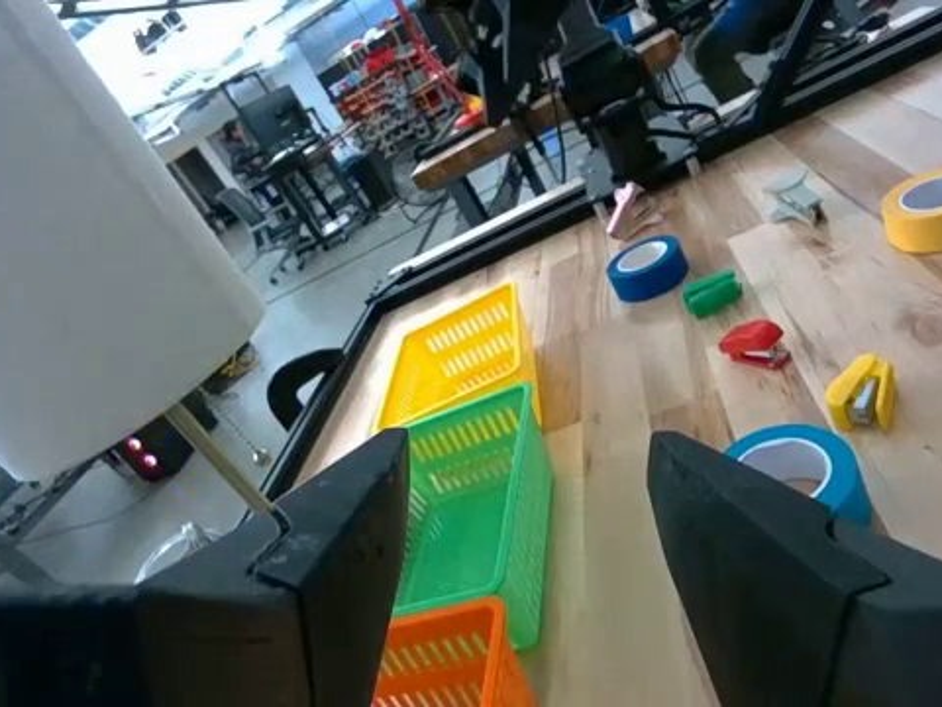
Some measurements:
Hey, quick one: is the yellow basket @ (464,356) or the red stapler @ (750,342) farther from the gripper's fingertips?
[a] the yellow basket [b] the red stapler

[a]

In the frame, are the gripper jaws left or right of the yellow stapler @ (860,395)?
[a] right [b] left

[b]

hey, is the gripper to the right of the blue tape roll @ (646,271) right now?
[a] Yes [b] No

[b]

